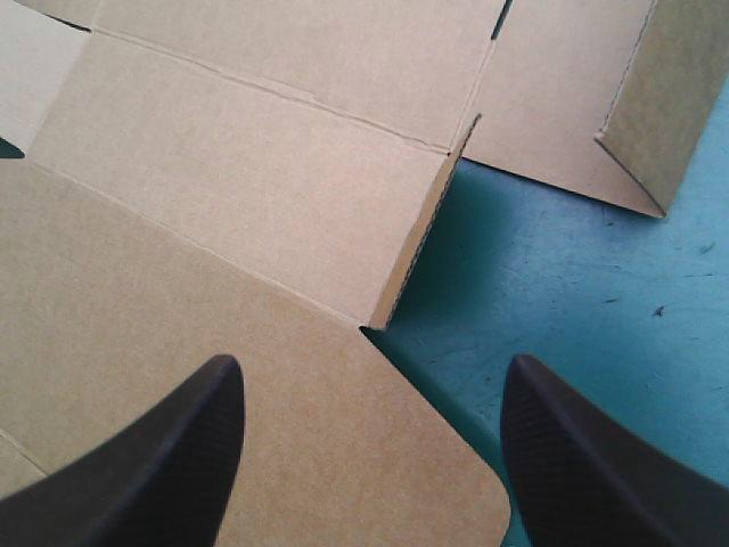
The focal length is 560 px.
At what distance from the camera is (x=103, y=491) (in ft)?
0.232

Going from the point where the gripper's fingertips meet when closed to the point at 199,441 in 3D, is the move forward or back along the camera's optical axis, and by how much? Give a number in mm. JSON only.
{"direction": "back", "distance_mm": 28}

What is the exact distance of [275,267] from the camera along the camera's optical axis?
0.310 meters

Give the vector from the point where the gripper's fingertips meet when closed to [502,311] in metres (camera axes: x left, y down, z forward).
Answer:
(-0.065, -0.001, 0.145)

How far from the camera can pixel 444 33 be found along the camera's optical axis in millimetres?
299

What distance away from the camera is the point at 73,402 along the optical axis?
0.351 metres

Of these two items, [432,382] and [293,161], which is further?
[293,161]

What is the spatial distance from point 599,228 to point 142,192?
26.5cm

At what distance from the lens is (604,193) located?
0.255 metres

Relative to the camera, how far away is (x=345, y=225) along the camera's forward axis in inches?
11.78

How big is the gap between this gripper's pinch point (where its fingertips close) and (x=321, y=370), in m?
0.174

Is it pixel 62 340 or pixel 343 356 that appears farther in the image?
pixel 62 340

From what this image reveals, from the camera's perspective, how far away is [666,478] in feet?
0.246

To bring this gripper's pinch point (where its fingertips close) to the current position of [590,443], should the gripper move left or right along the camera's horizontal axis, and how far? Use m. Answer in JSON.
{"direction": "right", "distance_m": 0.032}

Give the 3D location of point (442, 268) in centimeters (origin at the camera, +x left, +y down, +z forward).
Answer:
(-4.0, 1.1, 28.1)

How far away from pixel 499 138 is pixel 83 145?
0.274 metres

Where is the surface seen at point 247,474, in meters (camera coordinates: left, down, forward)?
(0.062, 0.121, 0.302)

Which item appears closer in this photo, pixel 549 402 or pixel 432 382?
pixel 549 402

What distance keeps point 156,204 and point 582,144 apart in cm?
24.5

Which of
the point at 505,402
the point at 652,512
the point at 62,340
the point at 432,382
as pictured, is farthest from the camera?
the point at 62,340

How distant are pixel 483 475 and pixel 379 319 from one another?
0.278 feet

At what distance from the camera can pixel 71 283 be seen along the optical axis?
14.41 inches

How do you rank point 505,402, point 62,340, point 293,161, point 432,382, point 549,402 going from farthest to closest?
point 62,340, point 293,161, point 432,382, point 505,402, point 549,402

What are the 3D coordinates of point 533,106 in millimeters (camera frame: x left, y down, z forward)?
(-83, -68, 276)

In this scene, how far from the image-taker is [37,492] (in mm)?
70

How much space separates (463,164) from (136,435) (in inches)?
8.99

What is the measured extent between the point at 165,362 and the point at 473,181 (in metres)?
0.204
